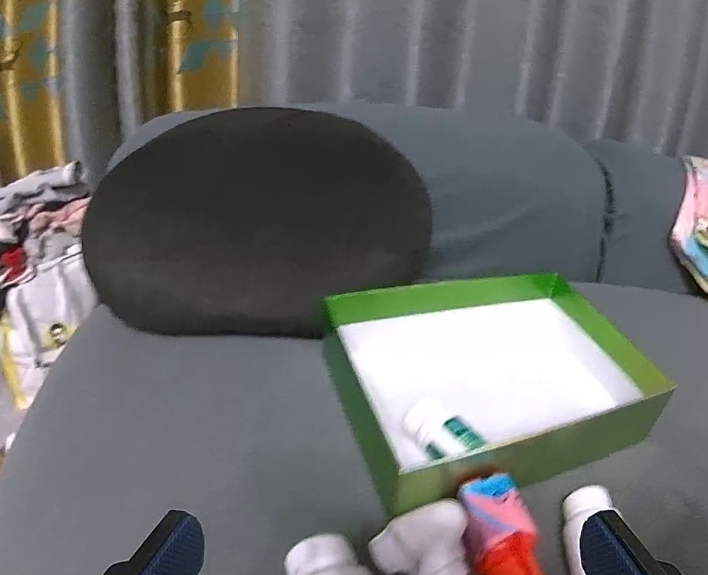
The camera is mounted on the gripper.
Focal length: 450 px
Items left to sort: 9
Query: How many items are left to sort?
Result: There are 9 items left to sort.
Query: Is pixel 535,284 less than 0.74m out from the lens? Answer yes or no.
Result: Yes.
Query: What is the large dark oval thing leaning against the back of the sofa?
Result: A cushion
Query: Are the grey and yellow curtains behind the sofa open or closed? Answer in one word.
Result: Closed
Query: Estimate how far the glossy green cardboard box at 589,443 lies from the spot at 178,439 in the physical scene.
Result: 0.344m.
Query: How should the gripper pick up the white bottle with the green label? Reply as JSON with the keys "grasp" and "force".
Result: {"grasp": "close the fingers across the sides of the bottle", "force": "gentle"}
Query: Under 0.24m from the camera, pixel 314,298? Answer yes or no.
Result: No.
